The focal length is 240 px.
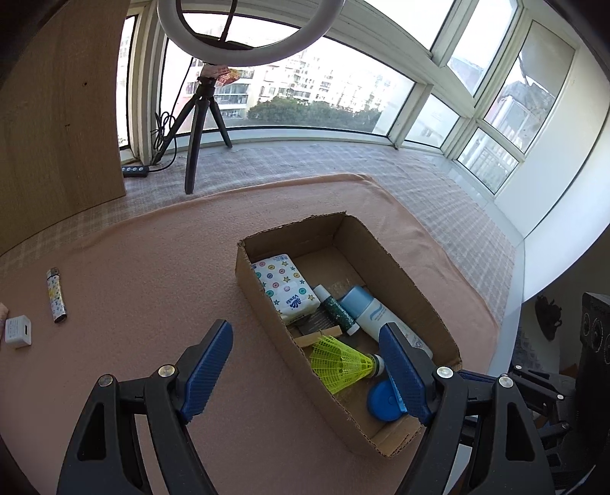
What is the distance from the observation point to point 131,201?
29.7cm

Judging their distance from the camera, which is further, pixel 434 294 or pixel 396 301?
pixel 434 294

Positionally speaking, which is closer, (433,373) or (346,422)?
(433,373)

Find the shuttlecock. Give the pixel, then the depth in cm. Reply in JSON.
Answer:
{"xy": [341, 364], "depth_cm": 19.8}

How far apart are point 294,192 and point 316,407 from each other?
1.154 ft

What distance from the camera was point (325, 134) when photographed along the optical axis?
64.2cm

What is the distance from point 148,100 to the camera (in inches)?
10.43

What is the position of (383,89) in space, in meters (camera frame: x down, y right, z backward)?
(-0.599, 0.270, -0.633)

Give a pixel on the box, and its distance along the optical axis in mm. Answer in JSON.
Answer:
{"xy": [263, 305], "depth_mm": 215}

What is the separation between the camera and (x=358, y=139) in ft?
2.368

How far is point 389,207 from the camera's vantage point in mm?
499

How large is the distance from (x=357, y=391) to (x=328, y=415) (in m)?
0.050

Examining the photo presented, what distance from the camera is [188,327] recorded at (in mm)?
223

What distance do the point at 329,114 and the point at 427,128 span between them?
0.717 m

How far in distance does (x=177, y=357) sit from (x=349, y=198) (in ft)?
1.355

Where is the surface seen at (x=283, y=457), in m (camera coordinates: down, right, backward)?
(0.193, -0.023, -0.167)

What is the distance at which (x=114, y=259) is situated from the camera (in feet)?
0.760

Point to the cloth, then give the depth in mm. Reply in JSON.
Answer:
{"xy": [153, 267], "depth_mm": 248}

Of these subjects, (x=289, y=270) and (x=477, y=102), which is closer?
(x=289, y=270)

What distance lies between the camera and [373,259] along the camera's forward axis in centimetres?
31.0
